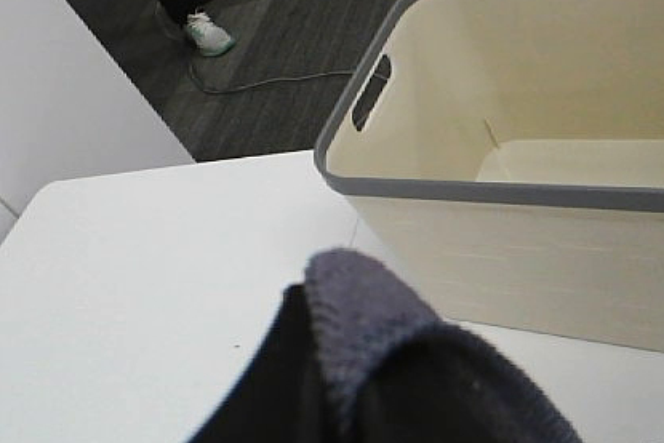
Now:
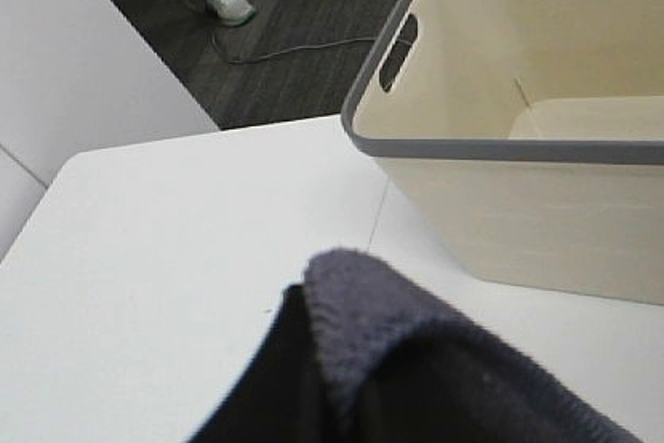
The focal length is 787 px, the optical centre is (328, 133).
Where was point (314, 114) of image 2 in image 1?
[288, 148]
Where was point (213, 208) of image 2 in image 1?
[185, 240]
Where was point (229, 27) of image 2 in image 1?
[207, 58]
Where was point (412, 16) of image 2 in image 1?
[385, 57]
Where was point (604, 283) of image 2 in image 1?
[567, 323]
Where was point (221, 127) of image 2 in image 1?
[196, 158]
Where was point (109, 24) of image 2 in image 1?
[87, 53]
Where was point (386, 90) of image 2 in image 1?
[358, 128]
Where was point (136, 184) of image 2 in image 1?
[109, 214]
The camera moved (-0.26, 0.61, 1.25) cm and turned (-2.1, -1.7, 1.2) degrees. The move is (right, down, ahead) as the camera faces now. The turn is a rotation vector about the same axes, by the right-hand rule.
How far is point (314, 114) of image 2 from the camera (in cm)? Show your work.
Match in image 1: (288, 148)
Lens distortion: small
Without the rotation = (288, 148) rotated by (2.1, 1.7, -1.2) degrees = (311, 120)
Disparity in y = 120 - 114 = 6 px, too small to triangulate
Depth ≈ 209.1 cm
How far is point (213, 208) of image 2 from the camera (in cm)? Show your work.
Match in image 1: (185, 240)
Lens distortion: small
Without the rotation = (185, 240) rotated by (2.1, 1.7, -1.2) degrees = (212, 213)
Disparity in y = 213 - 208 = 5 px, too small to triangulate
Depth ≈ 94.1 cm
